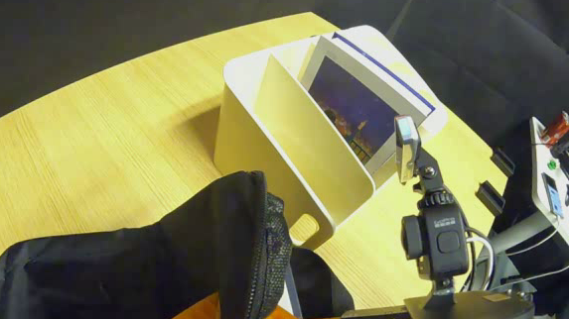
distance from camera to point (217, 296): 12.2 centimetres
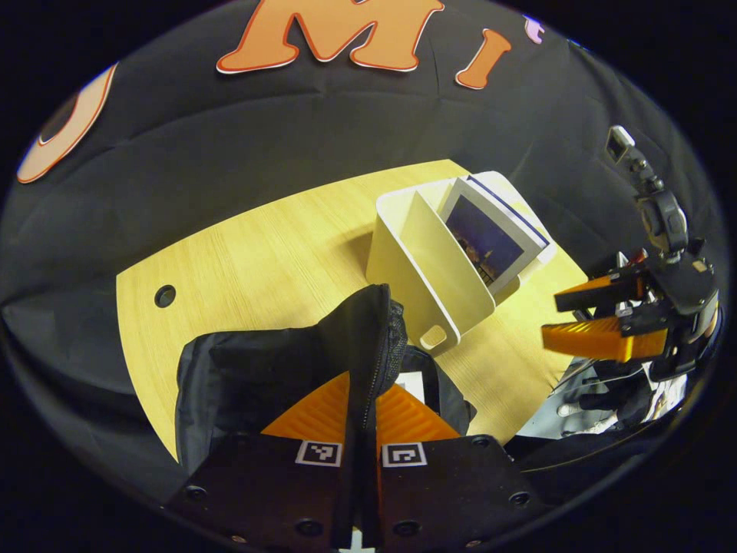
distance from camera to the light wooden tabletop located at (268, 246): 48.7 centimetres
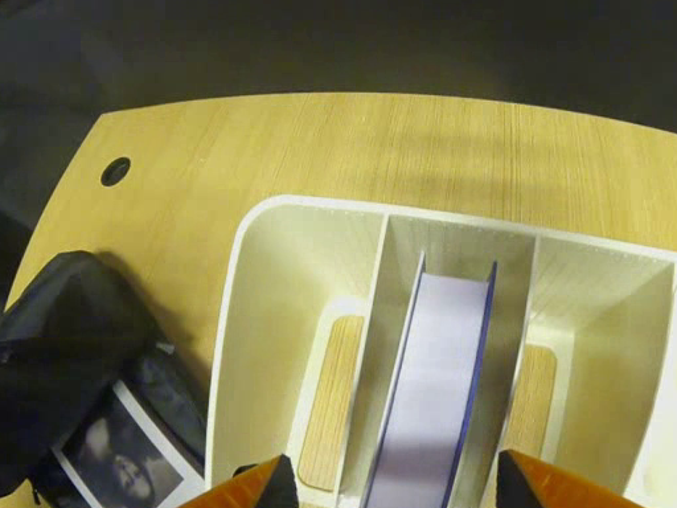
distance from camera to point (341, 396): 36.9 centimetres
